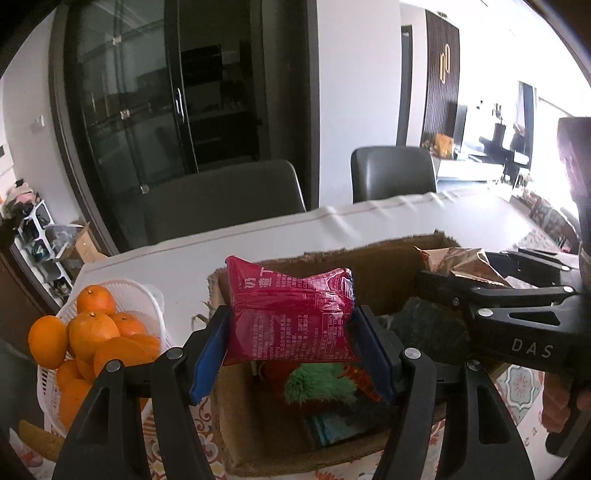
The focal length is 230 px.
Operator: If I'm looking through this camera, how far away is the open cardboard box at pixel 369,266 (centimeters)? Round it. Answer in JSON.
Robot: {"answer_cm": 20}
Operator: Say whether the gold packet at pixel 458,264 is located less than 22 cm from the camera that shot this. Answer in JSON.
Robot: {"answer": true}
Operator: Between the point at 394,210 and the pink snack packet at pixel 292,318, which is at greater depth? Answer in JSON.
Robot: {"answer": "point at 394,210"}
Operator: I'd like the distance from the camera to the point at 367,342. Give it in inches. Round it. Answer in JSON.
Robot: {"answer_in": 3}
